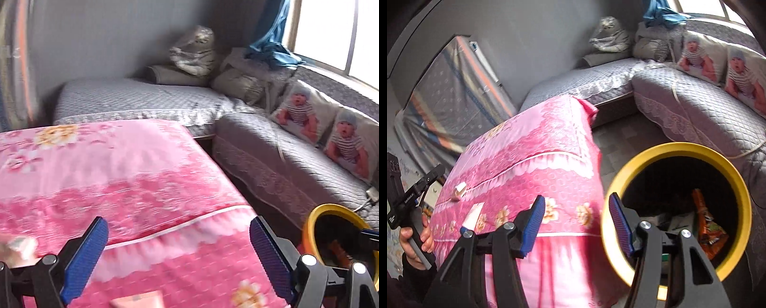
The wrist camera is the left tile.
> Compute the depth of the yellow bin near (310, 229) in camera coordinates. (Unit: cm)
It's 34 centimeters away.
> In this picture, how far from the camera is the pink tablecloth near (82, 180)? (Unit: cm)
Close to 32 centimeters.
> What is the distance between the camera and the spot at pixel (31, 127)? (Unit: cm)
106 centimeters or so.
